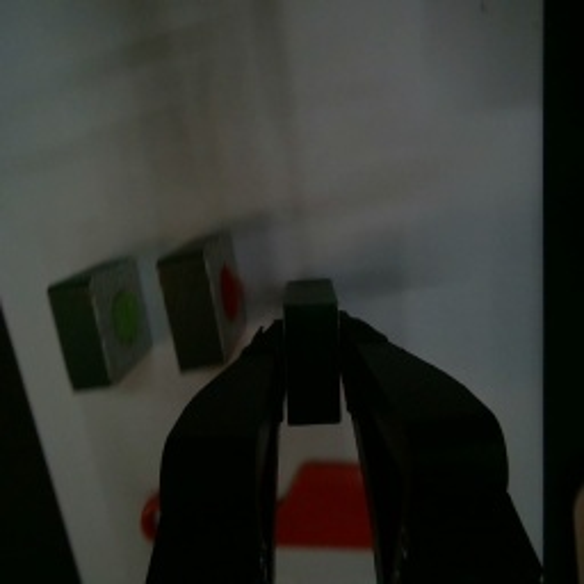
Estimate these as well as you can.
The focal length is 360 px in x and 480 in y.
The distance between the lens and pixel [249, 233] is 16.7 cm.
Between pixel [475, 299] and pixel [402, 409], the object deeper in the scene is pixel [475, 299].
From the lens, pixel [153, 65] is about 15.5 cm away.
The depth at pixel [101, 281] is 15.0 cm.
The camera is separated from pixel [425, 272] by 16.3 cm.
Pixel [553, 539] lies at roughly 18.6 cm from the camera.
From pixel [249, 233] to pixel [425, 272] it is 8.2 cm.
